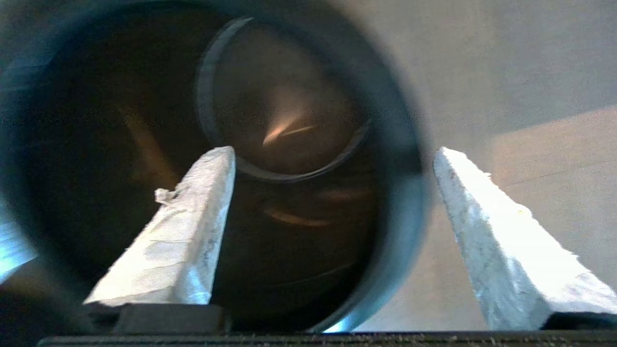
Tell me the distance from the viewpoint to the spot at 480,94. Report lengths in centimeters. I'd say 41 centimeters.
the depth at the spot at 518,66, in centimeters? 39 centimeters from the camera.
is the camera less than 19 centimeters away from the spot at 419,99 No.
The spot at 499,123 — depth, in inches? I'd say 17 inches.
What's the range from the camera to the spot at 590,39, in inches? Approximately 15 inches.
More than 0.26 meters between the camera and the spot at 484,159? Yes.
